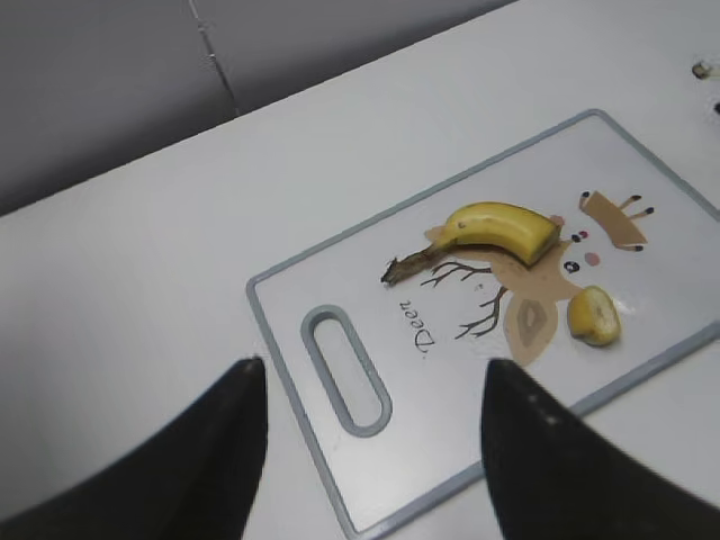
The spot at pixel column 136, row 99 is 4.3 cm above the table.
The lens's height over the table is 40.0 cm.
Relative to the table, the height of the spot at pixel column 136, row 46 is 9.6 cm.
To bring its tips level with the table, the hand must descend 28.2 cm.
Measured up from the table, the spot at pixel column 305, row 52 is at 1.9 cm.
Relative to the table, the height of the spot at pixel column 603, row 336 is 2.3 cm.
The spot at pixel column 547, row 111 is 0.0 cm above the table.
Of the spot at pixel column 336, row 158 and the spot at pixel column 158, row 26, the spot at pixel column 158, row 26 is higher.
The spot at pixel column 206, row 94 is 1.8 cm above the table.
